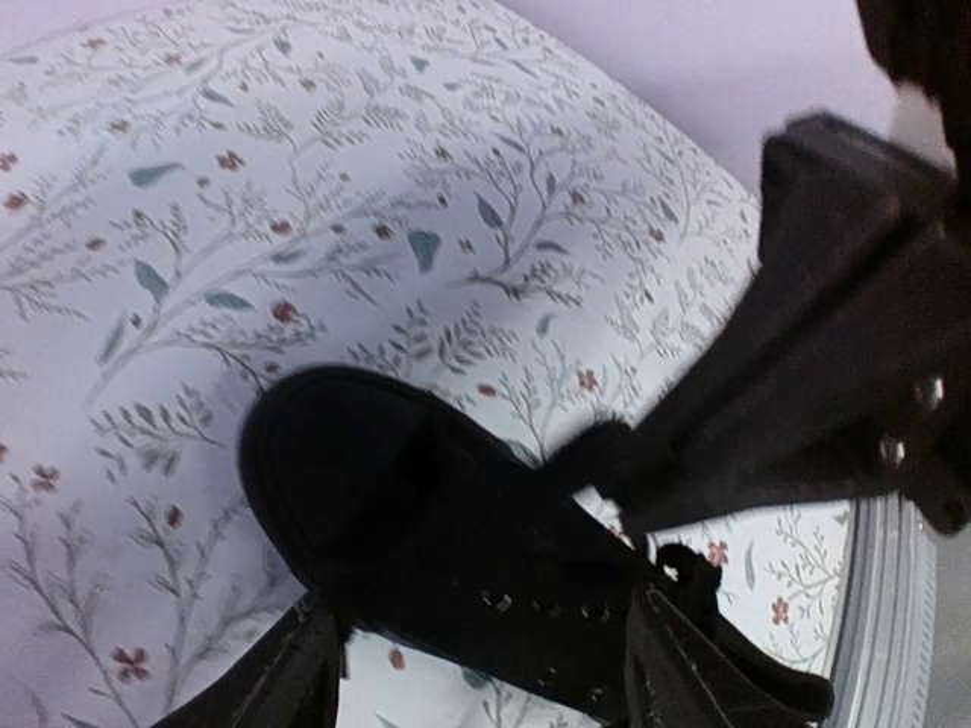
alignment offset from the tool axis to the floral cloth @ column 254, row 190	12 centimetres to the left; 6 centimetres up
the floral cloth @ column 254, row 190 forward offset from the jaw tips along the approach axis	20 centimetres
